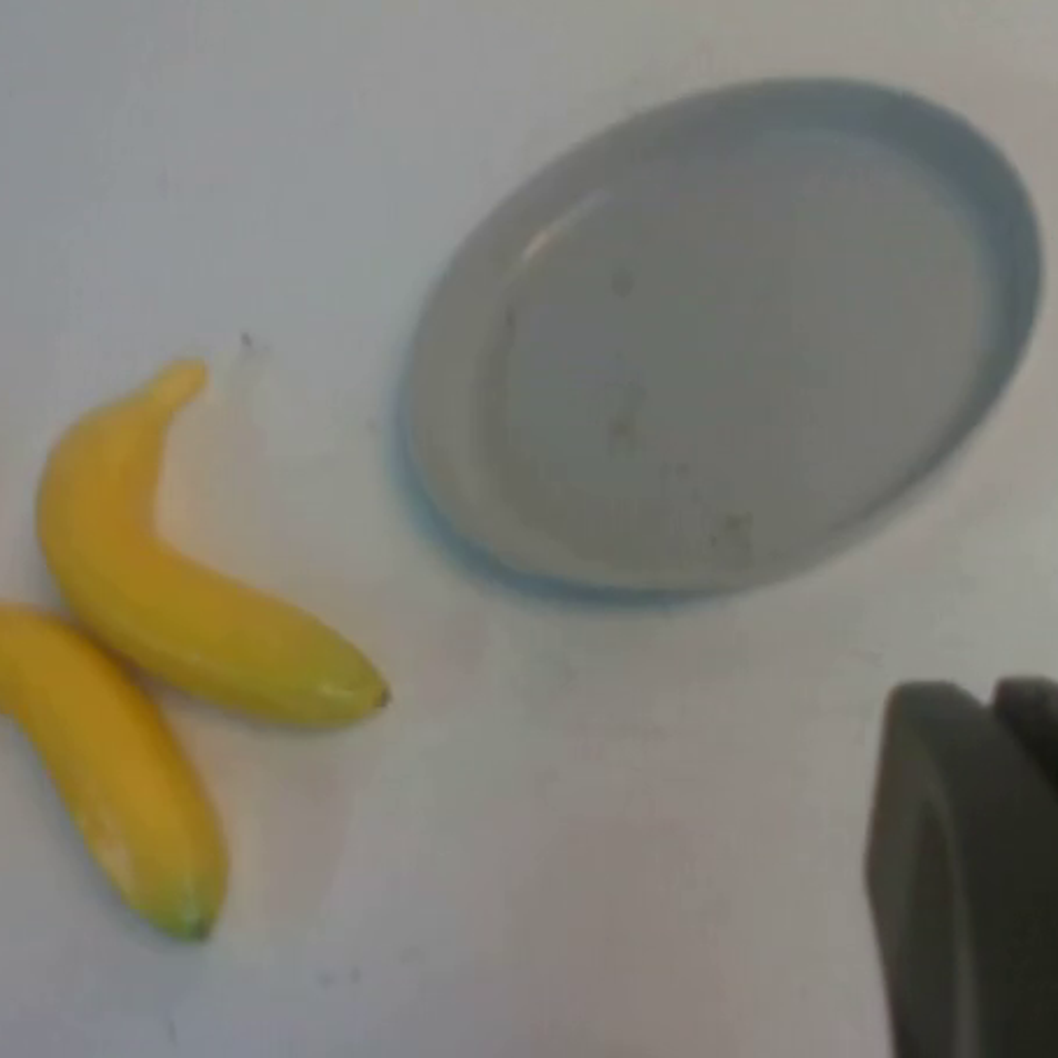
Q: Would the left arm have the shorter reach to the banana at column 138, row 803, if arms stood at the photo's left and right edges?
A: yes
Q: If this photo were cropped to just its left half, would most of the banana survive the crop?
A: yes
Q: Which side of the grey plate at column 701, row 349 would you tap to send it away from the middle of the picture, right or left?
A: left
